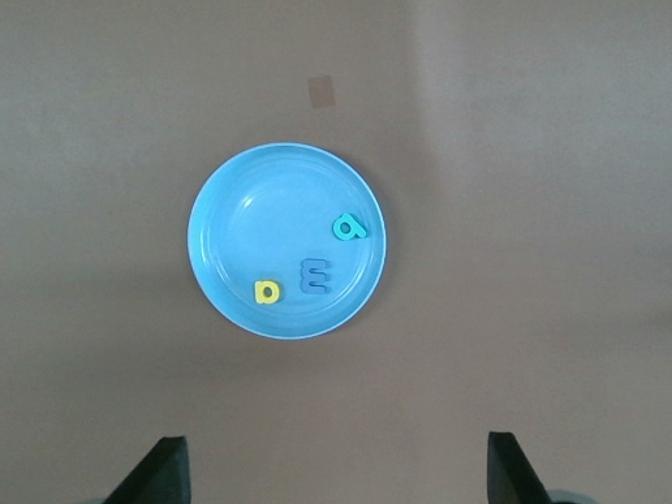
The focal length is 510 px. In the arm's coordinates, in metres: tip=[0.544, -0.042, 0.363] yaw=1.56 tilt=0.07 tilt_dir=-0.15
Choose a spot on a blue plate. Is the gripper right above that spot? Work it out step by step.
Blue plate: pixel (285, 222)
Where the gripper would land: (365, 260)
Offset right in the image ≈ -0.082 m
Offset up in the image ≈ 0.041 m
Image right, in the arm's axes = (cos(yaw), sin(yaw)) = (cos(1.56), sin(1.56)) = (0.011, 1.000)
Image up, in the arm's axes = (-sin(yaw), cos(yaw)) = (-1.000, 0.011)
Move = offset right × image right + offset up × image up = -0.082 × (0.011, 1.000) + 0.041 × (-1.000, 0.011) = (-0.042, -0.082) m
New position = tip + move = (0.544, -0.042) + (-0.042, -0.082) = (0.502, -0.124) m
Distance to move = √((-0.042)² + (-0.082)²) = 0.092 m
Lined up (within 0.02 m)? 0.092 ≥ 0.02, so no
